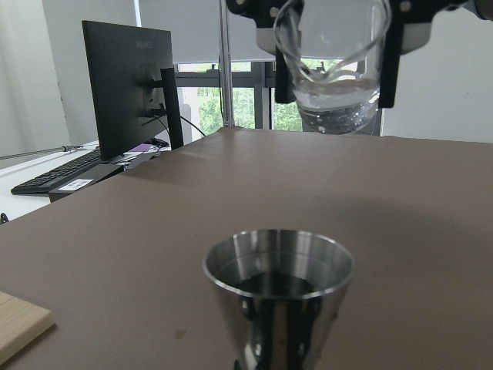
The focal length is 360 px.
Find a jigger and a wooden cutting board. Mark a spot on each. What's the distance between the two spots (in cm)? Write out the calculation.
Jigger: pixel (281, 280), depth ≈ 13.4 cm
Wooden cutting board: pixel (25, 320), depth ≈ 37.4 cm
Difference in the image plane ≈ 26.7 cm
Depth difference = 37.4 - 13.4 = 24.0 cm
Straight-line distance = sqrt(difference in the image plane^2 + depth difference^2) = sqrt(26.7^2 + 24.0^2) = 35.9 cm
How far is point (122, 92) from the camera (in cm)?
92.3
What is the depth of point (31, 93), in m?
2.185
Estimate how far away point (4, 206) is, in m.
0.961
